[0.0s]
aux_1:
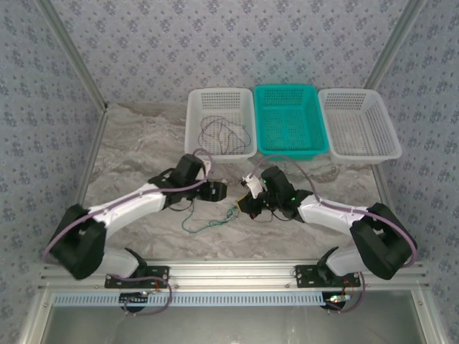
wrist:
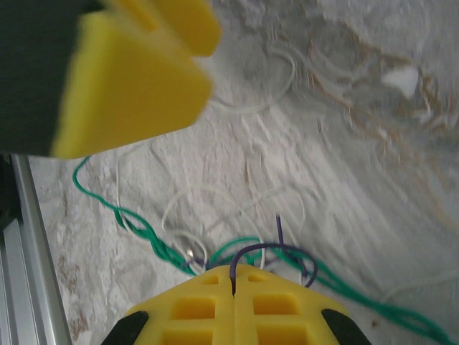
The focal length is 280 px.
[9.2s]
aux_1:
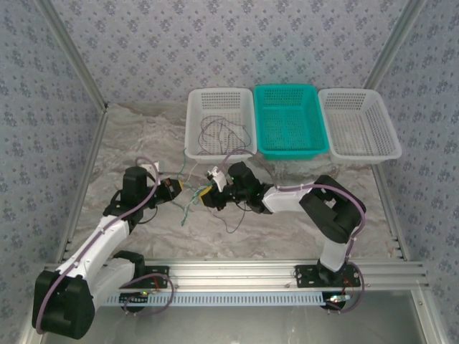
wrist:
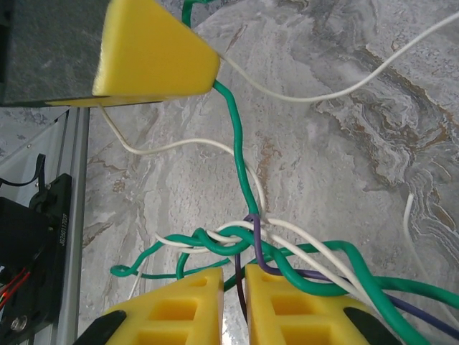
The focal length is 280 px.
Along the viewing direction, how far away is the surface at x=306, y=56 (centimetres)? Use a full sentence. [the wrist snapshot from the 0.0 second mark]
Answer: The surface at x=306, y=56 is at a depth of 20.3 cm.
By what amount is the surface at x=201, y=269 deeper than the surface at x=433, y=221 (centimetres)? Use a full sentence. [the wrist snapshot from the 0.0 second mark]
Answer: The range offset of the surface at x=201, y=269 beyond the surface at x=433, y=221 is 3.9 cm.
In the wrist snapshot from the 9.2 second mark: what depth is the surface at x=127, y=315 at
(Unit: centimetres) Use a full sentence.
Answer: The camera sees the surface at x=127, y=315 at a depth of 6.3 cm.
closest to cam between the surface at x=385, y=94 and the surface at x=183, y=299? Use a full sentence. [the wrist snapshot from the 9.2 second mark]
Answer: From the camera's viewpoint, the closer of the surface at x=385, y=94 and the surface at x=183, y=299 is the surface at x=183, y=299.
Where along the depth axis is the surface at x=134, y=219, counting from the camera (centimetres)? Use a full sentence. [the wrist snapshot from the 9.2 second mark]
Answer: From where the picture was taken, the surface at x=134, y=219 is about 27.1 cm away.
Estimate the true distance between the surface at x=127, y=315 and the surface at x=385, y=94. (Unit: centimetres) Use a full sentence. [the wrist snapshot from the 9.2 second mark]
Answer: The surface at x=127, y=315 and the surface at x=385, y=94 are 22.3 cm apart.
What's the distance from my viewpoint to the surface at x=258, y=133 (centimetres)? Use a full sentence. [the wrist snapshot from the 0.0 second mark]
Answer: The distance from the camera to the surface at x=258, y=133 is 19.9 cm.
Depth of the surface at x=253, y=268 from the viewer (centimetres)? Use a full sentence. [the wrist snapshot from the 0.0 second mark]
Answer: In camera coordinates, the surface at x=253, y=268 has a depth of 8.6 cm.
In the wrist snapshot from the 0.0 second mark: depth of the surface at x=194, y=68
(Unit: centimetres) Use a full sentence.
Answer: In camera coordinates, the surface at x=194, y=68 has a depth of 6.9 cm.
